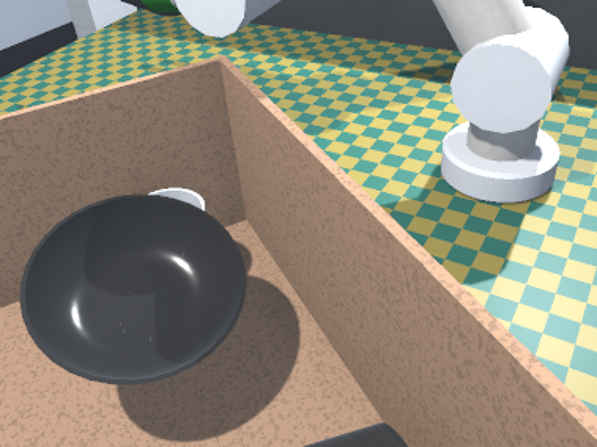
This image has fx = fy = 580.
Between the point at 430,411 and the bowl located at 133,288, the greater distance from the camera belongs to the bowl located at 133,288.
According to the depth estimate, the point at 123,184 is 0.49 m from the camera.
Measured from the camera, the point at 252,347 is 0.45 m away.
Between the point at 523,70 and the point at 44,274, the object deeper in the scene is the point at 523,70.
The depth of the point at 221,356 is 0.44 m.
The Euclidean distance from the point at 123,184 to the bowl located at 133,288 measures 0.12 m.
